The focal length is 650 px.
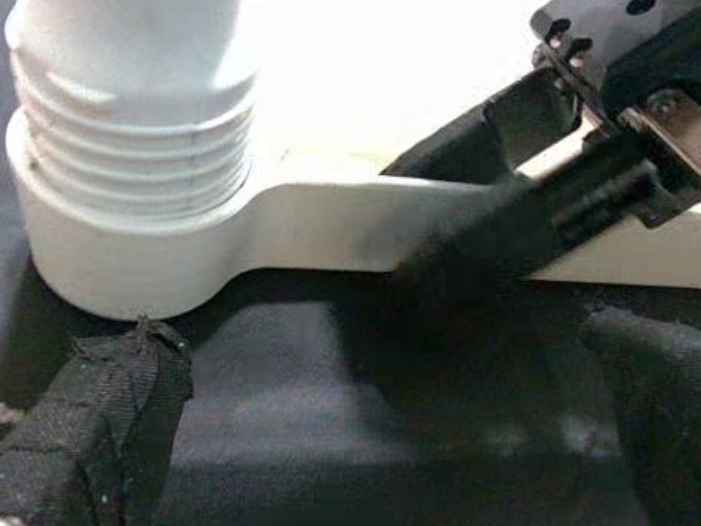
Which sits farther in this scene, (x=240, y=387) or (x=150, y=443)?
(x=240, y=387)

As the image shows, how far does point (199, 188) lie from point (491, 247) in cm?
6.8

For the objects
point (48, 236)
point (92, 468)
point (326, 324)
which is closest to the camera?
point (92, 468)

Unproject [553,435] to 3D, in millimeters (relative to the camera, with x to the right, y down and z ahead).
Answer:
(53, 45, 165)

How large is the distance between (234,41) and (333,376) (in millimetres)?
84

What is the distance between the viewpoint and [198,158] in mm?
127

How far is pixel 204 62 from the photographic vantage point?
0.376 feet

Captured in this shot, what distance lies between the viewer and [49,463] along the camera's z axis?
0.206 feet

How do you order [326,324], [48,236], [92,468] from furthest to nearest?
[326,324]
[48,236]
[92,468]

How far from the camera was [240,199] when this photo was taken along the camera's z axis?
0.477 feet

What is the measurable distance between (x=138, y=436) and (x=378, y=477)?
8.6 cm

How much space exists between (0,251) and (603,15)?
15.8 cm

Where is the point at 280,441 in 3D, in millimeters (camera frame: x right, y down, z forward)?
(-16, 42, 146)

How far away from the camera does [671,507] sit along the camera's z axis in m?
0.079

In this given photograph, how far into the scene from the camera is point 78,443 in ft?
0.215

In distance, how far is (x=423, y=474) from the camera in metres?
0.155

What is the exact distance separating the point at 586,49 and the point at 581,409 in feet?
0.311

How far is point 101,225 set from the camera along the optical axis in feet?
0.428

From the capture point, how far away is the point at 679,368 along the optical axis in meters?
0.079

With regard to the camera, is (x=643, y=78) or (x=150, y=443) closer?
(x=150, y=443)

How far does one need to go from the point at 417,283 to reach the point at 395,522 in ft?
0.201

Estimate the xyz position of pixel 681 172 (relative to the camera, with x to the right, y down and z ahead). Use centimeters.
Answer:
(7.2, -1.9, 13.7)
